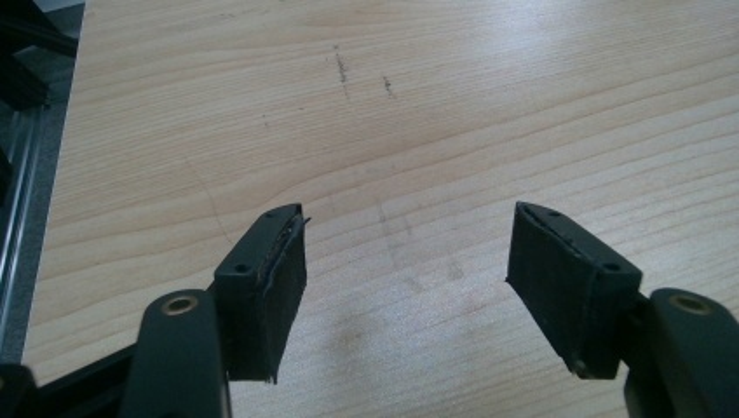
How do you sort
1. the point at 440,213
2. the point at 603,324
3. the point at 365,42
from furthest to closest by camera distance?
the point at 365,42
the point at 440,213
the point at 603,324

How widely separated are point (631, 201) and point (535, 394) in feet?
0.286

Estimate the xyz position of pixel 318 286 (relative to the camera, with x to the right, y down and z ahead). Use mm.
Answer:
(-20, 30, 147)

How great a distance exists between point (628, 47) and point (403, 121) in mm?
122

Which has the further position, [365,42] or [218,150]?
[365,42]

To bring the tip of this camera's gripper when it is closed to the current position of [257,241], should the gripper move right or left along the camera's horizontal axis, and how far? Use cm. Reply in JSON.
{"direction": "left", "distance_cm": 3.4}

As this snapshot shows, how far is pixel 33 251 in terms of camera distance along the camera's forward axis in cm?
91.8

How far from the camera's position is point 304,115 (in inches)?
7.43

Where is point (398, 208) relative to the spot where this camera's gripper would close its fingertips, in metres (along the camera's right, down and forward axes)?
(0.002, -0.008, 0.046)

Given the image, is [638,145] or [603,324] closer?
[603,324]

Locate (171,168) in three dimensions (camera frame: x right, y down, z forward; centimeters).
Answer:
(-9.5, -2.0, 18.1)

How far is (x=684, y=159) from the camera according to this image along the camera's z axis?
15.8 cm

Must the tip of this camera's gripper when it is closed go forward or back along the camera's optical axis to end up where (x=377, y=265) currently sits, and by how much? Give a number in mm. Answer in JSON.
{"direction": "forward", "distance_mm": 35}

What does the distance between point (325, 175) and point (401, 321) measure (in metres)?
0.073

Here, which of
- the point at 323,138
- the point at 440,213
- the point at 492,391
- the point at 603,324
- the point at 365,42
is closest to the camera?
the point at 603,324

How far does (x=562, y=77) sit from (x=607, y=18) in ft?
0.172

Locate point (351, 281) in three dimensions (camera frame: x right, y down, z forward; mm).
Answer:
(-7, 28, 147)

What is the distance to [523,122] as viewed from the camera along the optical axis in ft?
0.573

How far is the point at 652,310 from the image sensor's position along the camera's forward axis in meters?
0.064

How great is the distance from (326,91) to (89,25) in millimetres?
174

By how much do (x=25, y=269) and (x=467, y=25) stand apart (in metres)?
1.143

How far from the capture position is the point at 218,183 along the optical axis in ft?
0.573

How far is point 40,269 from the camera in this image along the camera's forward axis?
0.531 feet

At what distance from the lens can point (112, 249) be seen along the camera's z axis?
0.164 meters

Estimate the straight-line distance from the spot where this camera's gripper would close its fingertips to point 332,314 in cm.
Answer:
4.9

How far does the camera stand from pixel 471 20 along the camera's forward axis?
0.210m
